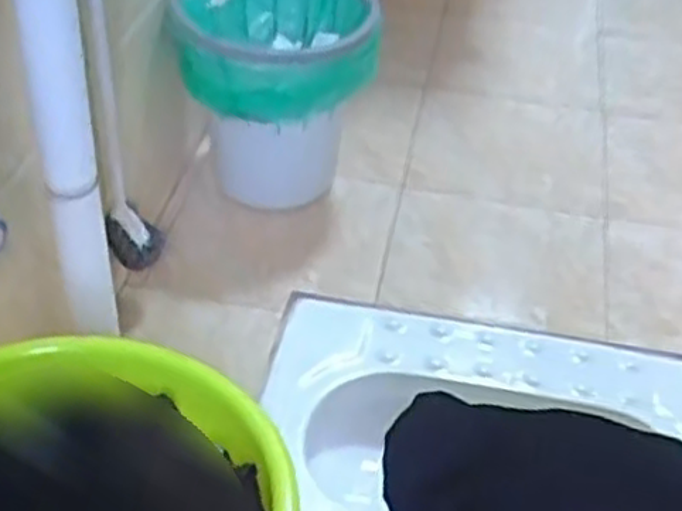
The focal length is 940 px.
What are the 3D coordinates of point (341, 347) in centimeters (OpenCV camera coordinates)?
(0.1, 11.4, 115.7)

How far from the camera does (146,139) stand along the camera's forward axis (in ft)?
4.13

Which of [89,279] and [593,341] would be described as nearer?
[89,279]

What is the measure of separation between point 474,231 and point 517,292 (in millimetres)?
114

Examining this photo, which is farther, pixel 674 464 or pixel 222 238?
pixel 222 238

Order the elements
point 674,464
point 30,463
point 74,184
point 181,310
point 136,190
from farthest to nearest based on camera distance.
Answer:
point 136,190 > point 181,310 > point 74,184 > point 30,463 > point 674,464

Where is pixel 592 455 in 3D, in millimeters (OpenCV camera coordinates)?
(110, 87, 405)

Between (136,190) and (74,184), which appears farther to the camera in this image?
(136,190)

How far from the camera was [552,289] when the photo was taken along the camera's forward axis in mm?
1243

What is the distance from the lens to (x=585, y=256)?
1322 mm

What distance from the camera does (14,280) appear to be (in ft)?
2.93

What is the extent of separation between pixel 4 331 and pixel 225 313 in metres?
0.30

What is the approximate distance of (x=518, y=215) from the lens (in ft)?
4.44

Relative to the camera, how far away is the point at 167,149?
1311 millimetres

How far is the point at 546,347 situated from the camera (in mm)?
1160

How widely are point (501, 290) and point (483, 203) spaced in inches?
5.96

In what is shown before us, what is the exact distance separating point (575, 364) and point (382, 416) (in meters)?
0.25

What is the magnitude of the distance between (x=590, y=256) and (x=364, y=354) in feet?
1.29

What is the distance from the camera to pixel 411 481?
0.43 meters

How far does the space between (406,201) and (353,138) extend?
0.399ft

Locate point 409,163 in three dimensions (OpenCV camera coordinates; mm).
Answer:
(100, -134, 1378)

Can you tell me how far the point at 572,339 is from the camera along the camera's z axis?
1177 millimetres

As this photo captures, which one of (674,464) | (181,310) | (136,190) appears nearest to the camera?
(674,464)
